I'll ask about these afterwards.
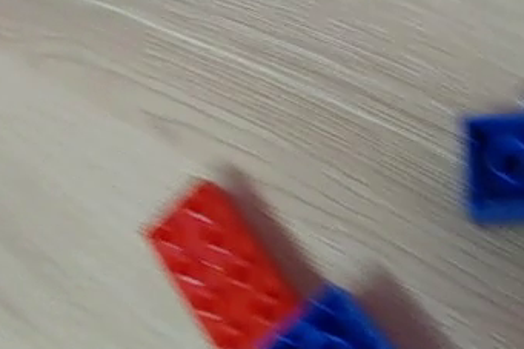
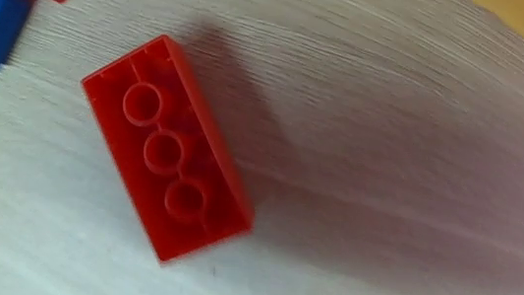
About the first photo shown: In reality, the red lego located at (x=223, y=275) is 0.034 m wide.
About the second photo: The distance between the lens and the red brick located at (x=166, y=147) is 0.127 m.
